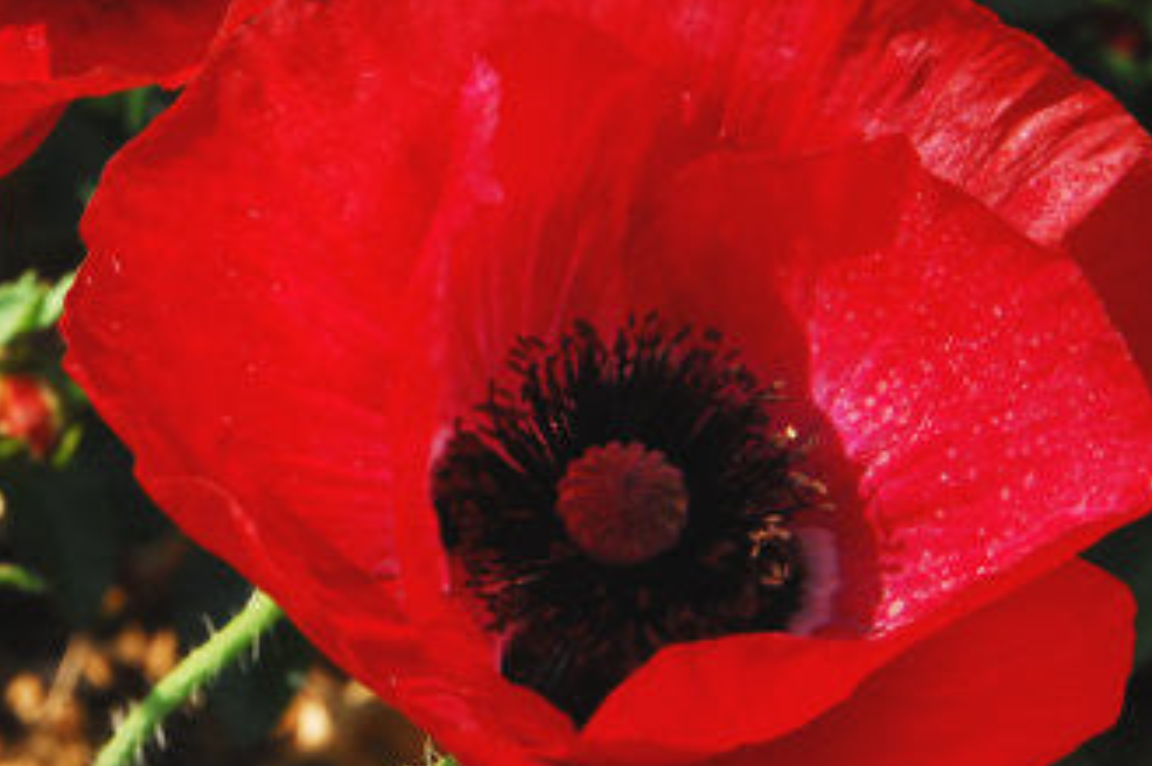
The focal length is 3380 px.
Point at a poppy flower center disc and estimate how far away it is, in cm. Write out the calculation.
Position in the image: (621, 505)
Edges: (467, 592), (772, 417)
Apparent size = √((772 - 467)² + (592 - 417)²) = 352 px
Real size ≈ 2.4 cm
Depth = focal length × real size / apparent size = 3380 × 2.4 / 352 = 23.0 cm
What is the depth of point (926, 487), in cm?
21.4
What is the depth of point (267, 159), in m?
0.208
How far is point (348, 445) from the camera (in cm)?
21.0
